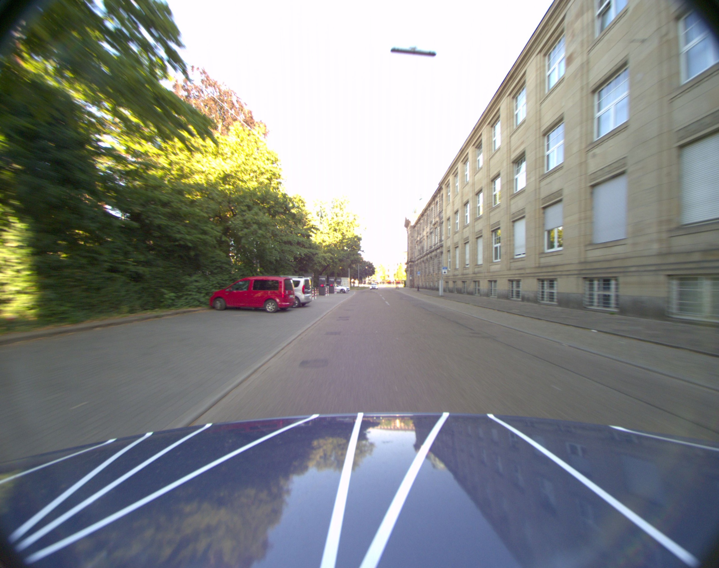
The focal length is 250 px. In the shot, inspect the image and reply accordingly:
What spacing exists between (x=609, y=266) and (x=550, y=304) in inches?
159

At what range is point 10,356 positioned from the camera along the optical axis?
5.25 m

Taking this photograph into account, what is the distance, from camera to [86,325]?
7937 millimetres

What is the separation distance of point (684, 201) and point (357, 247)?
40.2 m

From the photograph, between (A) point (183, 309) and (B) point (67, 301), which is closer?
(B) point (67, 301)

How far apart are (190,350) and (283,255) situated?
67.2ft

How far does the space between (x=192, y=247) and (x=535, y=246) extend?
18.7 m

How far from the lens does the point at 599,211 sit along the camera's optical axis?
11.2 meters

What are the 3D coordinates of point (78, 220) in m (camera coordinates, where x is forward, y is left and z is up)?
(7.10, 7.94, 1.87)

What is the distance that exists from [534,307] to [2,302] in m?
20.1

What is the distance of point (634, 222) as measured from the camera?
30.6 feet

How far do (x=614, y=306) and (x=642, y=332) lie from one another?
347 cm

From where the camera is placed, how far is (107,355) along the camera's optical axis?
548cm

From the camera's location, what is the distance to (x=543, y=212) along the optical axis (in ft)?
48.4

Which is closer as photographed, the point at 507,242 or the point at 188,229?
the point at 188,229

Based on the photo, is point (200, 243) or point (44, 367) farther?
point (200, 243)

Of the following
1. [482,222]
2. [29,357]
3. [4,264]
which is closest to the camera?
[29,357]

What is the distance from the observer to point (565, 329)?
876 centimetres

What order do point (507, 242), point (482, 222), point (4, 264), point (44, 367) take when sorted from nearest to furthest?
point (44, 367) → point (4, 264) → point (507, 242) → point (482, 222)

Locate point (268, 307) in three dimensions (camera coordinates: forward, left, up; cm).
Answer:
(1240, 454, -100)

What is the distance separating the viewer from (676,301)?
8.16 metres

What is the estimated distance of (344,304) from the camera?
19528 millimetres

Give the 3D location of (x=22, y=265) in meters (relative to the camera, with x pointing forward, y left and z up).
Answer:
(6.44, 8.64, 0.56)
